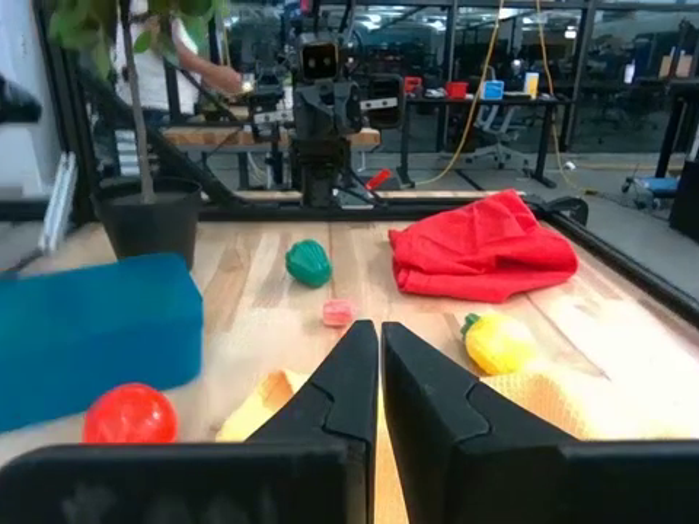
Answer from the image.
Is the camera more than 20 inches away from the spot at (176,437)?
No

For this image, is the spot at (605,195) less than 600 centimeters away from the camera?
Yes

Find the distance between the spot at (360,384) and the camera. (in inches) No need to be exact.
Roughly 3 inches

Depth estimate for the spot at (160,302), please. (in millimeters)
Roughly 362 millimeters

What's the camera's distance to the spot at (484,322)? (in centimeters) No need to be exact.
Roughly 39 centimeters

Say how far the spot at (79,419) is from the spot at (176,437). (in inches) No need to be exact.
Roughly 3 inches

